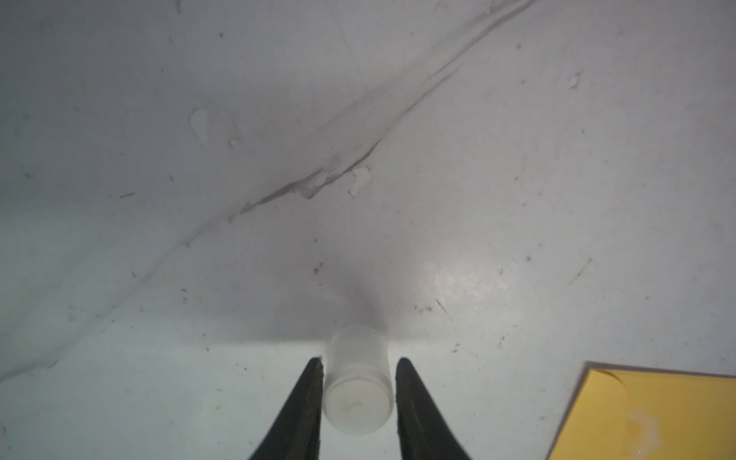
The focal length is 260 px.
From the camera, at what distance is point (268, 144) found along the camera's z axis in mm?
88

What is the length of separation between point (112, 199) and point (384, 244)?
0.099 meters

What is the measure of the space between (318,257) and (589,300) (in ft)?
0.370

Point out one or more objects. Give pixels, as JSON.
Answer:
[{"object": "small translucent white cap", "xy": [357, 382]}]

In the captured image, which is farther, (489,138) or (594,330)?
(594,330)

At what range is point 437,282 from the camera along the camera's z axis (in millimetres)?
103

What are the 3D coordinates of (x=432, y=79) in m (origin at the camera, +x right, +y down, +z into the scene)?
(0.023, -0.045, 0.084)

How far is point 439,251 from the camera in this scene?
100 mm

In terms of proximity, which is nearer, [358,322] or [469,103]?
[469,103]

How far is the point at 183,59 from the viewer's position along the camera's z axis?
0.081 meters

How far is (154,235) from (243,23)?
0.075 meters

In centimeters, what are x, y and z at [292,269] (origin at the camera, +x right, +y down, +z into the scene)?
(-2.7, 1.6, 10.1)

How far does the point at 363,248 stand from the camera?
0.325 ft

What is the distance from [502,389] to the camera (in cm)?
11.9

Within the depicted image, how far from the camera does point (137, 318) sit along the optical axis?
0.106 metres

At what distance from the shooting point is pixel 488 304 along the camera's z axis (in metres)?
0.107

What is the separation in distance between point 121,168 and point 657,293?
21.2cm
